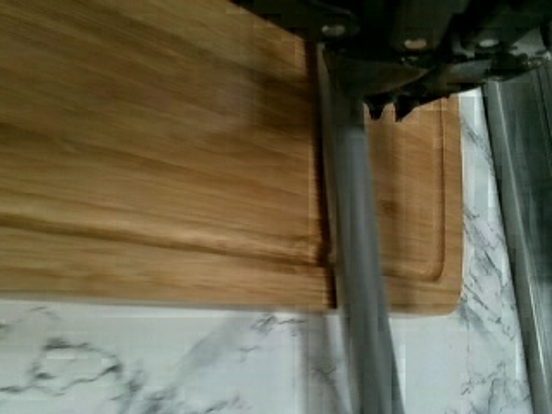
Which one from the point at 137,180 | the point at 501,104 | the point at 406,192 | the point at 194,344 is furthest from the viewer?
the point at 501,104

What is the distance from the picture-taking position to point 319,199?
7.89 inches

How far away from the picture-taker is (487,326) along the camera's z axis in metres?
0.292

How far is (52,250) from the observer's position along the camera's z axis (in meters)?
0.137

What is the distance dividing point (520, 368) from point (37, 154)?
0.922ft

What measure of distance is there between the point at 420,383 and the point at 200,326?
0.120 m

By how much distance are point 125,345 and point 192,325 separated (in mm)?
24

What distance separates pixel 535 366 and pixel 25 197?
292mm

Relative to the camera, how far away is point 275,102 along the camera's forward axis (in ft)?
0.646

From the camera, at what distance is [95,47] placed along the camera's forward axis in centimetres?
15.6

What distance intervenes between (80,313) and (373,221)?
10.1 centimetres

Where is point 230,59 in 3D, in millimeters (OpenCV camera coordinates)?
(-16, -52, 188)

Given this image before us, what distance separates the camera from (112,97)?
15.6cm

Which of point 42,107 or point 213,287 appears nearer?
point 42,107

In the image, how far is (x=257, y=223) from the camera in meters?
0.180

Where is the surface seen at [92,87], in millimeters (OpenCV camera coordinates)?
(-52, -34, 153)

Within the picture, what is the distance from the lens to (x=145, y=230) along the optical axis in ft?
0.505

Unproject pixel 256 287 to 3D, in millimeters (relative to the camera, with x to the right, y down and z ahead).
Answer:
(-6, 26, 173)

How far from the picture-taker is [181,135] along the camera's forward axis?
16.8cm

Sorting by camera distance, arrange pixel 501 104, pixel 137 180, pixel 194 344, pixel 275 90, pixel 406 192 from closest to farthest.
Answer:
pixel 137 180, pixel 194 344, pixel 275 90, pixel 406 192, pixel 501 104

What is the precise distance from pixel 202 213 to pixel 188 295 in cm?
2.6

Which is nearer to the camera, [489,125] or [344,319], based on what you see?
[344,319]
